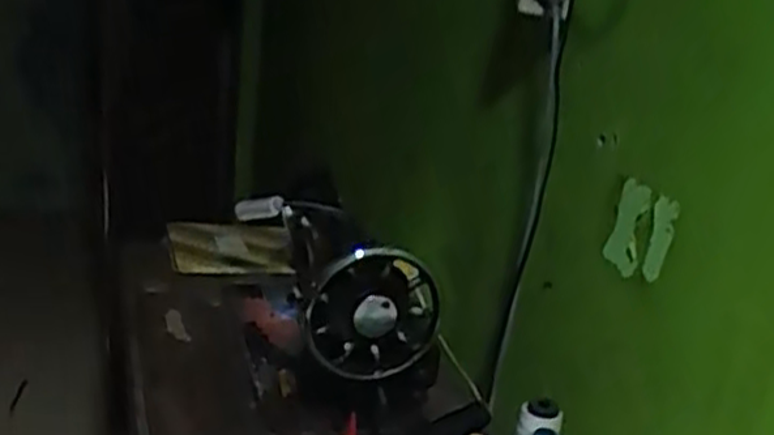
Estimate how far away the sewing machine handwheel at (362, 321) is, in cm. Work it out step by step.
Edge pixels: (302, 314), (439, 313)
Actual size ≈ 13.2 cm
Size in the image = √((439 - 302)² + (314 - 313)²) = 137 px
Focal length ≈ 920 px
Depth = focal length × actual size / size in the image = 920 × 13.2 / 137 = 88.6 cm
